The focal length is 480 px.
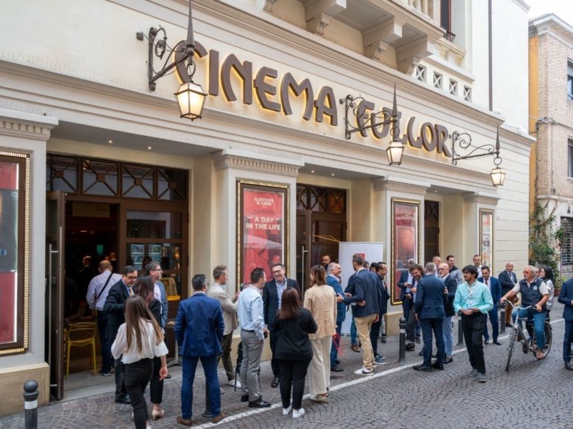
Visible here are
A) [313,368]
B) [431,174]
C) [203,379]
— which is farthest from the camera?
[431,174]

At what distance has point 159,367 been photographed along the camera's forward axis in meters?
5.87

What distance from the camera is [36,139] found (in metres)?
6.39

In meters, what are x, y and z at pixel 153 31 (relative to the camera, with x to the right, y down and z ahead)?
(-2.05, -2.83, 7.40)

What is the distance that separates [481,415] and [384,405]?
124 centimetres

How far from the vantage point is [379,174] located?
11379 millimetres

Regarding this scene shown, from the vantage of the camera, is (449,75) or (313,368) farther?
(449,75)

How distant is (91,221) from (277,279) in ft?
20.3

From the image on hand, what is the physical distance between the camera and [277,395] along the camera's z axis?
6.90m

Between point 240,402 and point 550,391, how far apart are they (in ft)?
15.1

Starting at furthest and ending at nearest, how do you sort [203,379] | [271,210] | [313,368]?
[271,210] → [203,379] → [313,368]

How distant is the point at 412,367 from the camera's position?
842 centimetres

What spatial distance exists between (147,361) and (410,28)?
9716mm

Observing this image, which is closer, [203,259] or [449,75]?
[203,259]

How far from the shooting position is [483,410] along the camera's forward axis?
625cm

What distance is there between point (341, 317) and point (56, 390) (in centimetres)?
482

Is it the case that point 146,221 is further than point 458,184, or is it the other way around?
point 458,184

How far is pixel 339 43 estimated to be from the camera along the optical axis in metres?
10.7

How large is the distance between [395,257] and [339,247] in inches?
63.0

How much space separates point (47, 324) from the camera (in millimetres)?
6642

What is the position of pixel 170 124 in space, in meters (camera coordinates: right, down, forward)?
(-1.87, -1.46, 7.72)

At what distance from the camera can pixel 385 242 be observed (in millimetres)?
11617

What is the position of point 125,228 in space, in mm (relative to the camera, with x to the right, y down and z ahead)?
(-2794, 243, 8329)
